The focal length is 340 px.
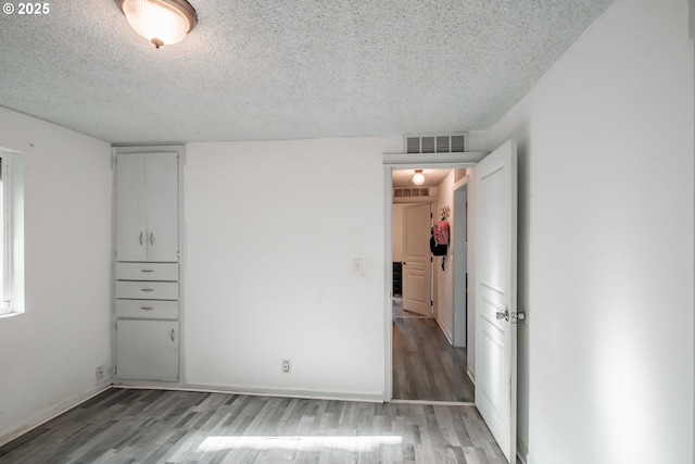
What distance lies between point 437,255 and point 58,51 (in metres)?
4.98

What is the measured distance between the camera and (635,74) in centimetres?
125

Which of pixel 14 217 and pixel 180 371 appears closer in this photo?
pixel 14 217

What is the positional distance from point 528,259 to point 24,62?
312cm

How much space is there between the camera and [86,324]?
3.19 meters

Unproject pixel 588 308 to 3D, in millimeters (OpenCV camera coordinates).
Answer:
(1098, 347, 1567)

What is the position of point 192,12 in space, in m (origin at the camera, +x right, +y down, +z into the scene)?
(-0.63, -0.89, 1.39)

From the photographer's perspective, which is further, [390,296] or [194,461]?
[390,296]

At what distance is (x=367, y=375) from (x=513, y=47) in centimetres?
278

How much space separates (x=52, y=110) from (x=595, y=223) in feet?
11.7

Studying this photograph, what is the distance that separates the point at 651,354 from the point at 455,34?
149cm

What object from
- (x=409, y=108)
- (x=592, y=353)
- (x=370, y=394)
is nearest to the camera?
(x=592, y=353)

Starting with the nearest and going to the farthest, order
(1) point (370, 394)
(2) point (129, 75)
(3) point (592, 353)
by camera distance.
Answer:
(3) point (592, 353) < (2) point (129, 75) < (1) point (370, 394)

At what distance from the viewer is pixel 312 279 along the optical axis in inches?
129

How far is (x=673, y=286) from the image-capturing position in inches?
42.5

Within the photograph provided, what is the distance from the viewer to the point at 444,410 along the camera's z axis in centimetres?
298

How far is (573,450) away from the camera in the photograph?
1.66 meters

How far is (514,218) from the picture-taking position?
2.22 metres

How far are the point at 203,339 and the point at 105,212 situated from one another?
1.60 meters

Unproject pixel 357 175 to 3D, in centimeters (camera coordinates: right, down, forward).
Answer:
(10, -53, 324)

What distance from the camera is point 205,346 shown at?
3377 mm

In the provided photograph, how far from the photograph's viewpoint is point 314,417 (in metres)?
2.86

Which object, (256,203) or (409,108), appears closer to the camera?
(409,108)
